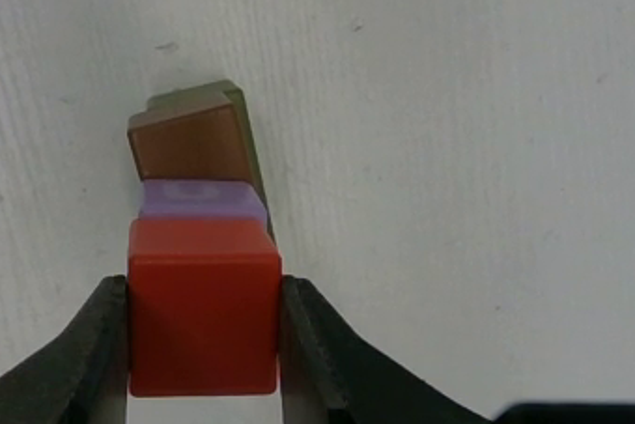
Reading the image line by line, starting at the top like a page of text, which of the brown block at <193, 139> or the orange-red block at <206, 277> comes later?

the orange-red block

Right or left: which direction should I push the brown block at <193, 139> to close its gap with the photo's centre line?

right

